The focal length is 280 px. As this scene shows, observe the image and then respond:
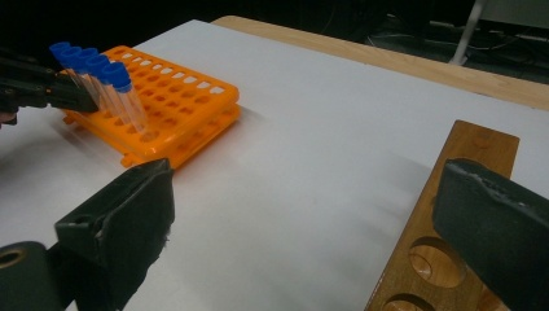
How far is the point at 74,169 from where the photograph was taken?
30.6cm

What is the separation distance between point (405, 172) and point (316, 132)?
0.101 metres

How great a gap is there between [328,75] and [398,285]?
0.326 m

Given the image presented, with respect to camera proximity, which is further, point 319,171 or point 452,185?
point 319,171

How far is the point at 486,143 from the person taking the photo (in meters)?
0.166

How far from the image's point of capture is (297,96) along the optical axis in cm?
36.7

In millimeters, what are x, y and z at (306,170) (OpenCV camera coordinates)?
(32, 15, 277)

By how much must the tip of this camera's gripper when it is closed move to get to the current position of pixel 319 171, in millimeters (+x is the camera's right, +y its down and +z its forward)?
(35, 10, 162)

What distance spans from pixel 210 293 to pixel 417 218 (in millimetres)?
150

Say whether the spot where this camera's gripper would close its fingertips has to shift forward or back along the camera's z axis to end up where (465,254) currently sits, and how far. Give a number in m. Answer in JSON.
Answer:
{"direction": "back", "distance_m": 0.038}

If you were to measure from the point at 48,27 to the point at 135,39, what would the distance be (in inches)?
11.99

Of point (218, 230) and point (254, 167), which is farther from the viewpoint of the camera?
point (254, 167)

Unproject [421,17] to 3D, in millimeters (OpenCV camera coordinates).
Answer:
(788, -735, 1492)

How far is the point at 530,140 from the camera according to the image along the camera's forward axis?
0.910 ft

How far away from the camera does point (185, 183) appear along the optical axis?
10.98 inches

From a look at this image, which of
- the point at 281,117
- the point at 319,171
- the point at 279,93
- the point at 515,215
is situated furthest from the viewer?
the point at 279,93

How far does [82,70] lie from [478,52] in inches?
76.86

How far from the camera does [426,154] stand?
0.908 ft

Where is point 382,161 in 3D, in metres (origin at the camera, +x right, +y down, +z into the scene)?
(0.107, 0.006, 0.276)

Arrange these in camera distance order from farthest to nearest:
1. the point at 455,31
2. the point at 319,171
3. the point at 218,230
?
1. the point at 455,31
2. the point at 319,171
3. the point at 218,230

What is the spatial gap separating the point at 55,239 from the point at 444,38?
83.87 inches

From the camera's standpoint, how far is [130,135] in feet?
0.858

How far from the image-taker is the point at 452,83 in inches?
15.40

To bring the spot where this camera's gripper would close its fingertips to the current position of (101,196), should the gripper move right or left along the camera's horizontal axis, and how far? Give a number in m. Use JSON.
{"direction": "left", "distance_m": 0.048}

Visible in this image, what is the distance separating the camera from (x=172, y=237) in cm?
23.7

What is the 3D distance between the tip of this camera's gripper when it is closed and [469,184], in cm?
5.8

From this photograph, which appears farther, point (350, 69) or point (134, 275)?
point (350, 69)
